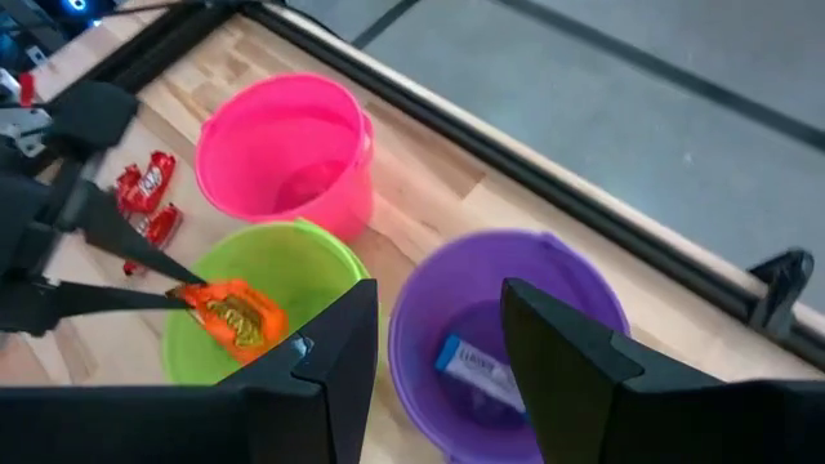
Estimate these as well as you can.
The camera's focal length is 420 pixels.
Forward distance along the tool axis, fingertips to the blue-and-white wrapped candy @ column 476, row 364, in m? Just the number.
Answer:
0.189
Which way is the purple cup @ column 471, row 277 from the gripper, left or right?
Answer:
right
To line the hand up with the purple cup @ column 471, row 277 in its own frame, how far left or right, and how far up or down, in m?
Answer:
0.038 to the right, 0.099 down
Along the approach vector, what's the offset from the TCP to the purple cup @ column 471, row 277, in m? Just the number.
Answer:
0.207
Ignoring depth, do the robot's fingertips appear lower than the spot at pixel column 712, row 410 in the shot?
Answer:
no
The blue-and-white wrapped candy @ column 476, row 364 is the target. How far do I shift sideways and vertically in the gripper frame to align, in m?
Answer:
0.043 to the right, 0.169 down
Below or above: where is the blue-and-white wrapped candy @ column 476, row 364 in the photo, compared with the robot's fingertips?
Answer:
below
